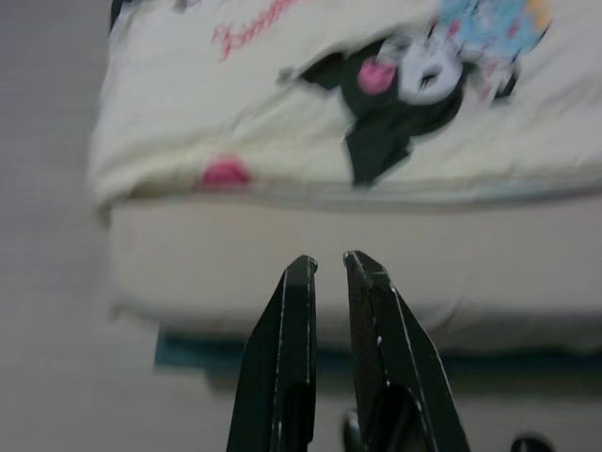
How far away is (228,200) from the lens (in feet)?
1.302

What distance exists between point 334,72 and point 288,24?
0.100 m

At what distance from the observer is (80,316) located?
88.0cm

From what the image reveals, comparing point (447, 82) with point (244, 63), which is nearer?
point (447, 82)

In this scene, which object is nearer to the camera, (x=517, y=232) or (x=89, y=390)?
(x=517, y=232)

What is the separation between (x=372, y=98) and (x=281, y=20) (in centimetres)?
16.5

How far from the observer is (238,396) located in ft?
0.213

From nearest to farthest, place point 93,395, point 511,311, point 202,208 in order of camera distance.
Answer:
point 511,311 → point 202,208 → point 93,395

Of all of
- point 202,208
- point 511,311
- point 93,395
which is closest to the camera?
point 511,311

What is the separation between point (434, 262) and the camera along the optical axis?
35.9 centimetres

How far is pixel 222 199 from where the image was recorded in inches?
15.72

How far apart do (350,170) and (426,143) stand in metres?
0.077

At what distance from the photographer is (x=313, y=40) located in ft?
1.412

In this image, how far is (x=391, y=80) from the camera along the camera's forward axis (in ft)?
1.272

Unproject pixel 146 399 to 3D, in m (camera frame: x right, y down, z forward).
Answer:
(-0.341, 0.366, 0.826)

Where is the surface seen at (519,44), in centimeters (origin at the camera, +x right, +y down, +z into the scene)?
(20.9, -18.0, 37.2)

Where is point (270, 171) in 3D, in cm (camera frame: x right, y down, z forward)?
(-3.5, -5.8, 39.0)

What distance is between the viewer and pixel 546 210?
35.0cm

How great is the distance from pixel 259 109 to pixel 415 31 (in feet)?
0.601

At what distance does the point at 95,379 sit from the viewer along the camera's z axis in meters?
0.844

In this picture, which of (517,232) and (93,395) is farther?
(93,395)

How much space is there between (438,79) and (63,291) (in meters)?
0.923

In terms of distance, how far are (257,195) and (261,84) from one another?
132 millimetres
